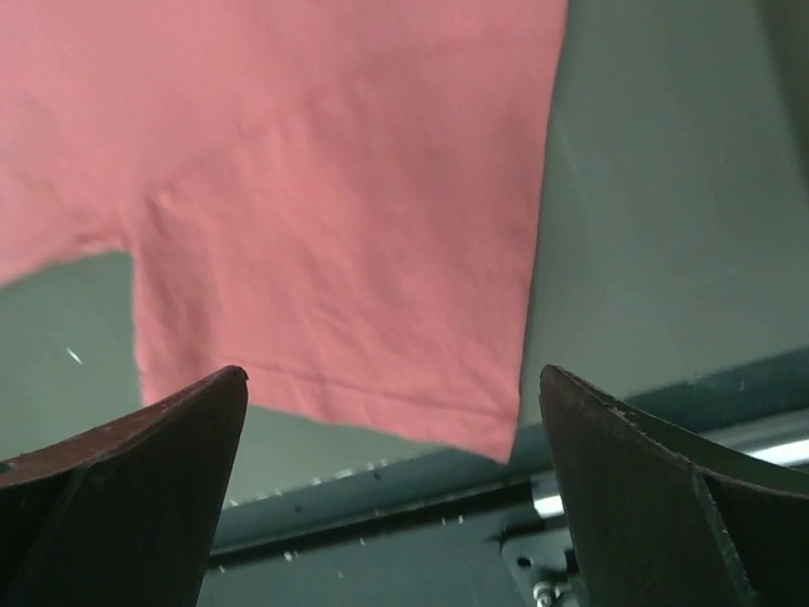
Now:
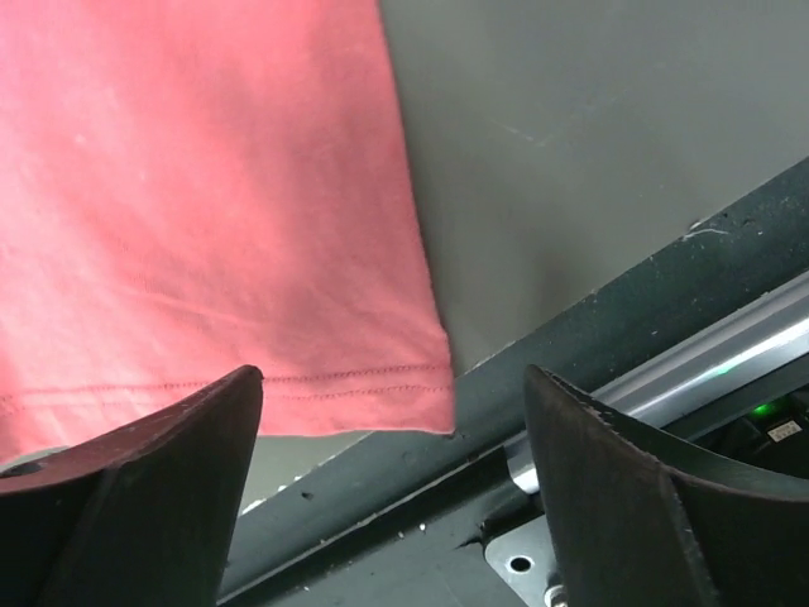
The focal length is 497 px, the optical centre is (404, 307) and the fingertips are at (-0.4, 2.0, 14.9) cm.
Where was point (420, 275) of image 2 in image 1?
[516, 357]
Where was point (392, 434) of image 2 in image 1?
[463, 453]
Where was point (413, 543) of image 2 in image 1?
[451, 530]
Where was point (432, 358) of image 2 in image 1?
[507, 411]
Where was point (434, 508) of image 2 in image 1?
[470, 510]
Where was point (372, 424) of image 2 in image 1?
[454, 443]
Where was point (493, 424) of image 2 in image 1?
[529, 462]
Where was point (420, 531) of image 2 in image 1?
[458, 523]
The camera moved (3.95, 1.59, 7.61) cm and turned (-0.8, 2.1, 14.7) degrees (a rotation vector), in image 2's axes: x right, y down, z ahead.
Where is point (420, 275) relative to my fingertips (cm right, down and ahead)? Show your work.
In image 1: (516, 357)
Lens distortion: small
Corrected for the turn = (516, 357) rotated by (0.8, -2.1, -14.7) degrees = (505, 322)
Parallax in x = 505 - 420 = 85 px
Pixels from centre = 505 - 404 = 101 px
Depth = (focal length * move right - pixels from centre * move ahead) / parallax = (497 * 3.95 - 101 * 7.61) / 85 = (1963.15 - 768.61) / 85 = 1194.54 / 85 = 14.1 cm
Right of the camera = (x - centre x) * depth / focal length = (420 - 404) * 14.1 / 497 = 0.5 cm
Down from the camera = (y - centre y) * depth / focal length = (275 - 307) * 14.1 / 497 = -0.9 cm
From the fingertips = (right, down, depth) - fingertips = (0.5, -0.9, 14.1) - (-0.4, 2.0, 14.9) = (0.9, -2.9, -0.8) cm
Would closing now pinch that exact spot? no
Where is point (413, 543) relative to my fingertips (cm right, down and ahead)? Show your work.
In image 1: (451, 530)
Lens distortion: small
Corrected for the turn = (451, 530) rotated by (0.8, -2.1, -14.7) degrees = (486, 504)
Parallax in x = 486 - 413 = 73 px
Pixels from centre = 486 - 404 = 82 px
Depth = (focal length * move right - pixels from centre * move ahead) / parallax = (497 * 3.95 - 82 * 7.61) / 73 = (1963.15 - 624.02) / 73 = 1339.13 / 73 = 18.3 cm
Right of the camera = (x - centre x) * depth / focal length = (413 - 404) * 18.3 / 497 = 0.3 cm
Down from the camera = (y - centre y) * depth / focal length = (543 - 307) * 18.3 / 497 = 8.7 cm
From the fingertips = (right, down, depth) - fingertips = (0.3, 8.7, 18.3) - (-0.4, 2.0, 14.9) = (0.7, 6.7, 3.4) cm
Would closing now pinch that exact spot? no
